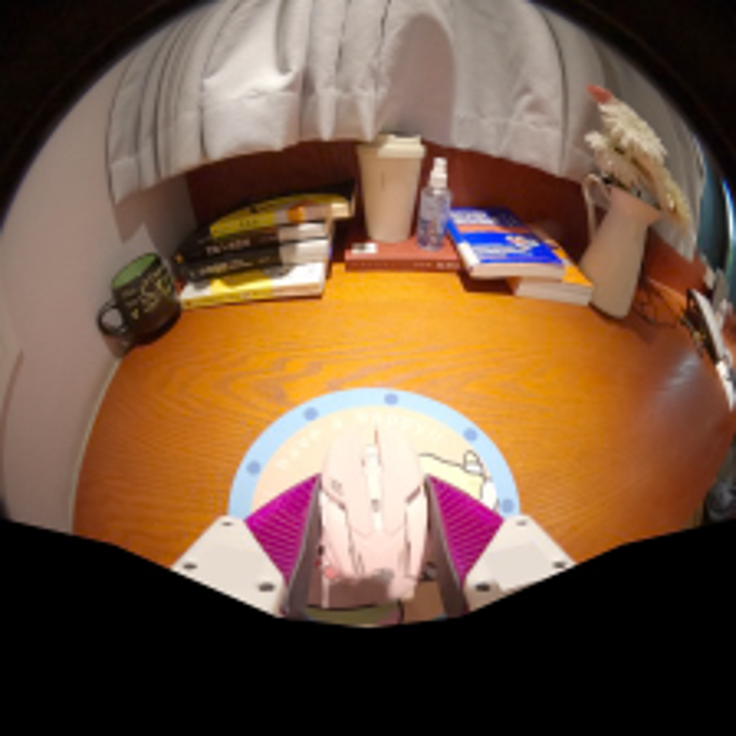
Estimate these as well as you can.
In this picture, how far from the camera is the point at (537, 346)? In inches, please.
About 11.4 in
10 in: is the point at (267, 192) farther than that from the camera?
Yes
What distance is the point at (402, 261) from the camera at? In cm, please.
About 37.0 cm
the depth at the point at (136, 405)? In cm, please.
About 24.2 cm
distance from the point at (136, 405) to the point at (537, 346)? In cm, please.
About 46.5 cm
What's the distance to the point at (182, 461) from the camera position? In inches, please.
About 8.1 in
